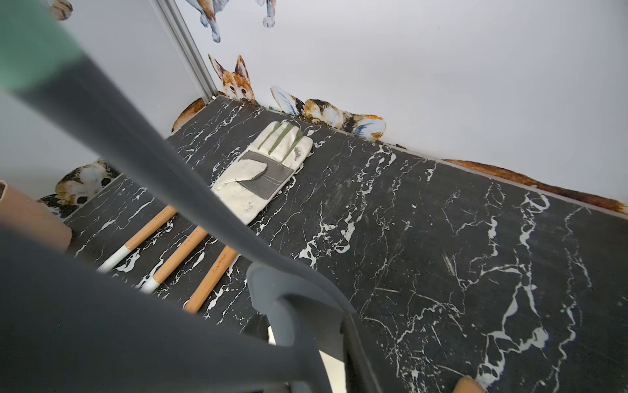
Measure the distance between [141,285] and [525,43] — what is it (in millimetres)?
574

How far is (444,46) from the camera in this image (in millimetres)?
280

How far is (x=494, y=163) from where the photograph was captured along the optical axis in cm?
34.0

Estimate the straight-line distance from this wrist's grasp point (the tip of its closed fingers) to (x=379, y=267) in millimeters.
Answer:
215

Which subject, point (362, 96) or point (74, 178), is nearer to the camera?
point (362, 96)

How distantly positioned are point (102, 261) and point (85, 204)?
0.593 feet

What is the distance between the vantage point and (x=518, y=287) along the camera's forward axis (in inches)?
9.67

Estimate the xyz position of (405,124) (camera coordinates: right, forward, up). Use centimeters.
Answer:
(17.6, 38.2, 12.1)

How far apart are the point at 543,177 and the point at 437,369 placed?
297mm

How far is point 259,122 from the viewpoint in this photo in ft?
1.70

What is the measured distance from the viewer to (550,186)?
0.32 metres

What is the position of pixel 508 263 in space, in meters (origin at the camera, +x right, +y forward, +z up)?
(0.242, 0.261, -0.071)

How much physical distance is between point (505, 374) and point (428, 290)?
0.289ft

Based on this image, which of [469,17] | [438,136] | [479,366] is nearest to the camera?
[479,366]

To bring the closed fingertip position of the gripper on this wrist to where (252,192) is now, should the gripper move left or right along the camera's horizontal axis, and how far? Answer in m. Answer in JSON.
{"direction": "left", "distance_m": 0.095}

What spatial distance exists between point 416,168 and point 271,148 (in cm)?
26.7

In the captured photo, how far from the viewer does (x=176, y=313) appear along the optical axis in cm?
4.5

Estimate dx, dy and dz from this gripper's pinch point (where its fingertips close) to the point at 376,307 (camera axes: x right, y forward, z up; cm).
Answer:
(8.5, 16.5, -6.9)

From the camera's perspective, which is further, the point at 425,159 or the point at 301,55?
the point at 301,55

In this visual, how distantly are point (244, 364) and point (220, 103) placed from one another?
0.65 meters

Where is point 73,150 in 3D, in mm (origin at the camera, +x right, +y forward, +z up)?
(-527, 500, 104)

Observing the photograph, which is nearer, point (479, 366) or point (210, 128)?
point (479, 366)

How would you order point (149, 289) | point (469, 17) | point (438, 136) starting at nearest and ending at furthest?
1. point (469, 17)
2. point (149, 289)
3. point (438, 136)

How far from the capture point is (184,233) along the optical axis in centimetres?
37.5

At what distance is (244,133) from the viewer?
1.647 ft

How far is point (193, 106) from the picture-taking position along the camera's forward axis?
0.66 m

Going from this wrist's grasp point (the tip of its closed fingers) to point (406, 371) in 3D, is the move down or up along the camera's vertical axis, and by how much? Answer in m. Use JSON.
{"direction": "down", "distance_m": 0.113}
